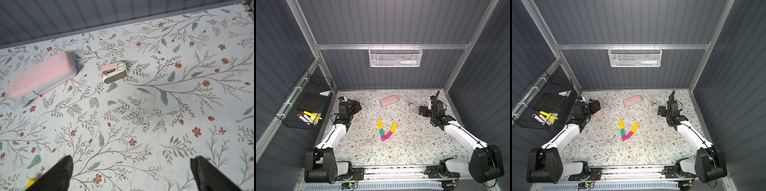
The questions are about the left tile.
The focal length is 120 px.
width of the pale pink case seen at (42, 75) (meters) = 0.07
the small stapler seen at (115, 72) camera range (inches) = 12
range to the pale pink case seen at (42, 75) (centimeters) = 31
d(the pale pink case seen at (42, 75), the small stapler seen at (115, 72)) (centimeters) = 18
